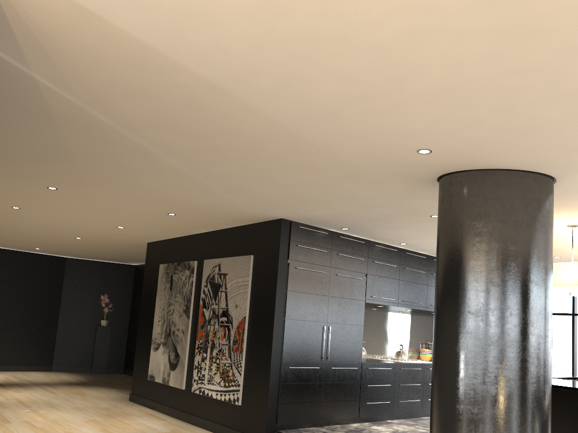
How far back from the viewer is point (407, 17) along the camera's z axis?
222 centimetres

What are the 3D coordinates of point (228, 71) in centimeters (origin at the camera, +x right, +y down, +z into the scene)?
(-32, -76, 279)

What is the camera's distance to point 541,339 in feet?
12.2

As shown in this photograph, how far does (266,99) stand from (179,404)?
18.3 ft

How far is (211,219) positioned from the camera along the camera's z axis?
6651mm

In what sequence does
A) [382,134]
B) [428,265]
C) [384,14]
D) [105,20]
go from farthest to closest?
[428,265], [382,134], [105,20], [384,14]

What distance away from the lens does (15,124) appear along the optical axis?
12.5ft

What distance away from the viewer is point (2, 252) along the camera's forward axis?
37.9ft

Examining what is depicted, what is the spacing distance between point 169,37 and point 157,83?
52cm

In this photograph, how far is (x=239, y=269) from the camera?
6.66 metres

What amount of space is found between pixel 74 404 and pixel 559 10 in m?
8.10

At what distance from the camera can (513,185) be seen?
3.92m

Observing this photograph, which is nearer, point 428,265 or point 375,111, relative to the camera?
point 375,111

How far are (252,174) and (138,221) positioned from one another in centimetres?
313

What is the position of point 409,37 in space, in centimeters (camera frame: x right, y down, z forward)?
(53, -79, 236)

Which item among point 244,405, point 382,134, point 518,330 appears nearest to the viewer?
point 382,134

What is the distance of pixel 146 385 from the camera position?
812 cm

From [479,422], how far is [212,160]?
9.42 ft

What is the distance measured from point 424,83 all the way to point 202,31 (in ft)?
3.81

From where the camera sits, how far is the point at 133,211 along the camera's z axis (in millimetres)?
6548

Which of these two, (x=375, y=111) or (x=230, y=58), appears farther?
(x=375, y=111)

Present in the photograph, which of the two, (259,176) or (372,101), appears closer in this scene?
(372,101)

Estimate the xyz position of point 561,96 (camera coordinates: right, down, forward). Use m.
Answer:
(1.44, -0.63, 2.78)
